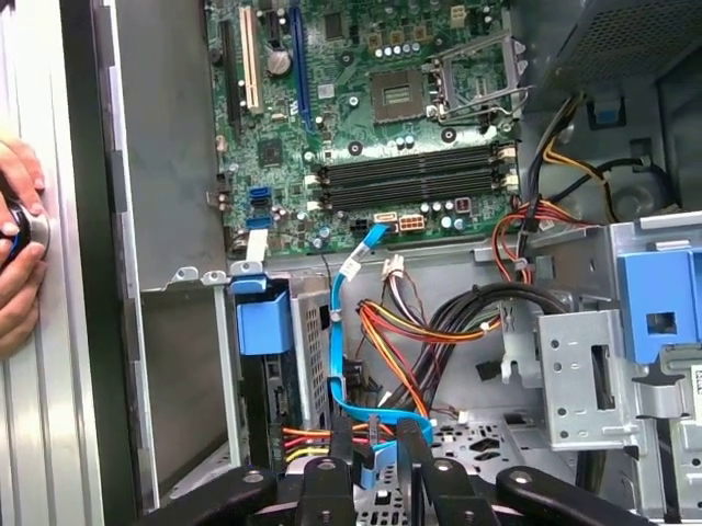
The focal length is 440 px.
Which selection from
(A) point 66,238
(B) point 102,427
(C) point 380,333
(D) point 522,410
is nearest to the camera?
(B) point 102,427

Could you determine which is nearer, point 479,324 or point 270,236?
point 479,324

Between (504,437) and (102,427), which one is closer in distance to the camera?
(102,427)

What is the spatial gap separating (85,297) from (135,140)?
0.11m

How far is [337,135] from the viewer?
0.35m

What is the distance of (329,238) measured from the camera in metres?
0.35

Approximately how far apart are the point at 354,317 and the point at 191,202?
6.19 inches

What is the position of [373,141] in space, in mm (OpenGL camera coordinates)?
(18, 103, -351)

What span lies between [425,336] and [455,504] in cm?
19.6

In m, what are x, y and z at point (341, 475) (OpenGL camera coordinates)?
(-0.002, -0.049, -0.102)

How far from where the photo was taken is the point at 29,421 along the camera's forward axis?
1.388 ft

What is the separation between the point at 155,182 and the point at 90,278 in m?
0.10

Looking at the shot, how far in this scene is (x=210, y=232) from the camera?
0.35m

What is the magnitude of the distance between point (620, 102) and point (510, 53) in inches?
3.81

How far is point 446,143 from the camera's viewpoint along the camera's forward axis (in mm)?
341

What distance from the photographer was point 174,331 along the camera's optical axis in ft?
0.95

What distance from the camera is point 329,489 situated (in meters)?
0.10

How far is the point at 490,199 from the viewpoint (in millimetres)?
336

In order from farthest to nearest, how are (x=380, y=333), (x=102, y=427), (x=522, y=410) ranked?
(x=522, y=410) → (x=380, y=333) → (x=102, y=427)

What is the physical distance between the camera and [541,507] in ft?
0.31

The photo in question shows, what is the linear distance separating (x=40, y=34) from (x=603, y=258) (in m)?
0.53

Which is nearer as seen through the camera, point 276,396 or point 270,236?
point 276,396

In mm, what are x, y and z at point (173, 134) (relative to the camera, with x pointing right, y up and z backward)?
(-130, 99, -317)
